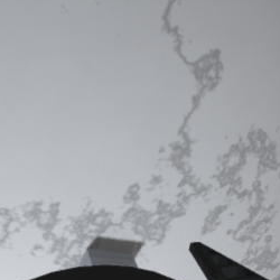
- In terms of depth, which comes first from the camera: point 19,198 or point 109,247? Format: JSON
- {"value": "point 19,198"}
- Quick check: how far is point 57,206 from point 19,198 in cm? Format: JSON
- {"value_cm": 3.7}
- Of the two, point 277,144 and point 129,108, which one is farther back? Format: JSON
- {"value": "point 277,144"}
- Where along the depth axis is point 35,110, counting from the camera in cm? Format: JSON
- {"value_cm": 25.1}
